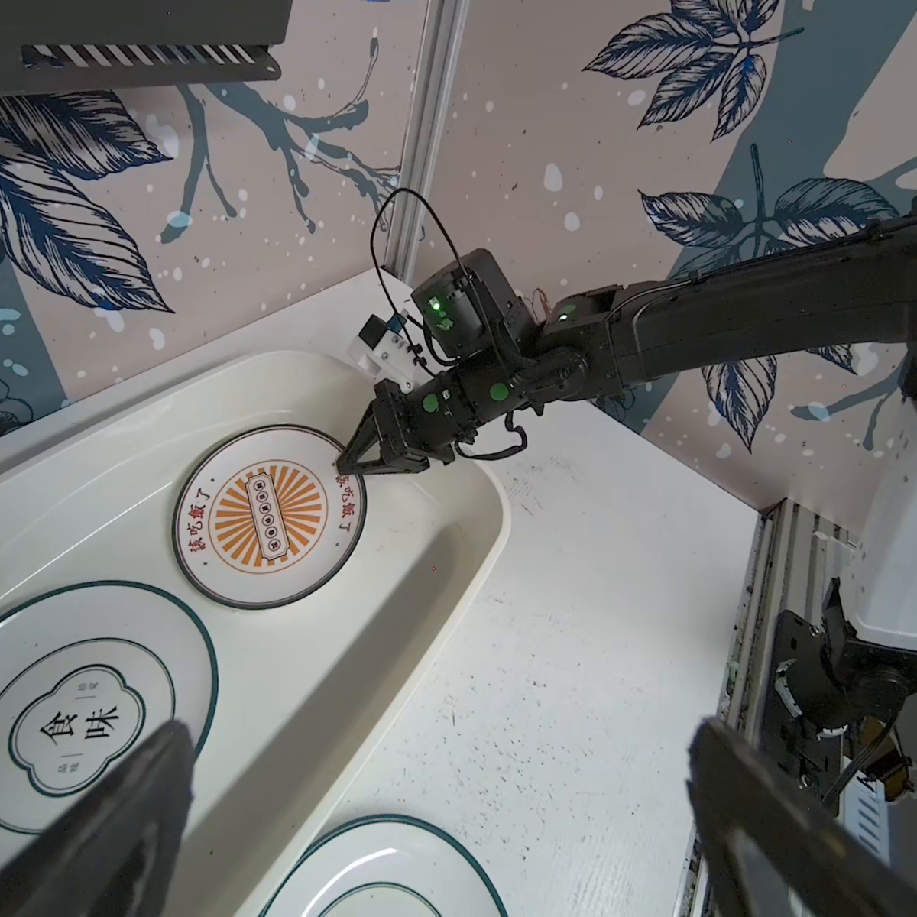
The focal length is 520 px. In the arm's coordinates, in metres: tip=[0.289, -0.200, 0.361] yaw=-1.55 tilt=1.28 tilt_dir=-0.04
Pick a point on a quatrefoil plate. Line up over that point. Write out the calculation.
Quatrefoil plate: at (78, 719)
Spot straight below the gripper: below the picture
Offset right in the picture ≈ -0.183 m
Offset up in the picture ≈ 0.109 m
Picture right, in the arm's axes = (cos(yaw), sin(yaw)) = (cos(-1.55), sin(-1.55)) = (0.021, -1.000)
Picture up, in the arm's axes = (-sin(yaw), cos(yaw)) = (1.000, 0.021)
Move = offset right × picture right + offset up × picture up = -0.183 × (0.021, -1.000) + 0.109 × (1.000, 0.021) = (0.105, 0.185) m
Target = tip + move = (0.289, -0.200) + (0.105, 0.185) = (0.394, -0.015) m
Length of the move = √(0.105² + 0.185²) = 0.213 m
Lined up before the move (within 0.02 m)? 0.213 ≥ 0.02, so no
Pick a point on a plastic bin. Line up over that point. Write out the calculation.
Plastic bin: at (424, 556)
Spot straight below the gripper: below the picture
Offset right in the picture ≈ 0.065 m
Offset up in the picture ≈ 0.283 m
Picture right, in the arm's axes = (cos(yaw), sin(yaw)) = (cos(-1.55), sin(-1.55)) = (0.021, -1.000)
Picture up, in the arm's axes = (-sin(yaw), cos(yaw)) = (1.000, 0.021)
Move = offset right × picture right + offset up × picture up = 0.065 × (0.021, -1.000) + 0.283 × (1.000, 0.021) = (0.284, -0.059) m
Target = tip + move = (0.289, -0.200) + (0.284, -0.059) = (0.573, -0.259) m
Length of the move = √(0.284² + (-0.059)²) = 0.290 m
Lined up before the move (within 0.02 m)? 0.290 ≥ 0.02, so no
